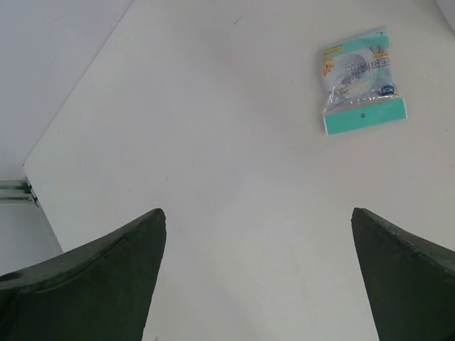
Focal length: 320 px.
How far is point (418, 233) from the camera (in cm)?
29.5
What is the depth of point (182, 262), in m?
0.408
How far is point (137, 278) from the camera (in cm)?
11.5
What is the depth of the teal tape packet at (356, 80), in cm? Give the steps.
Real span ≈ 8.8 cm
Edge pixels: (348, 41), (367, 126)
Span in pixels = √((367 - 348)² + (126 - 41)²) = 87 px
Distance = focal length × real span / span in pixels = 320 × 8.8 / 87 = 32.4 cm
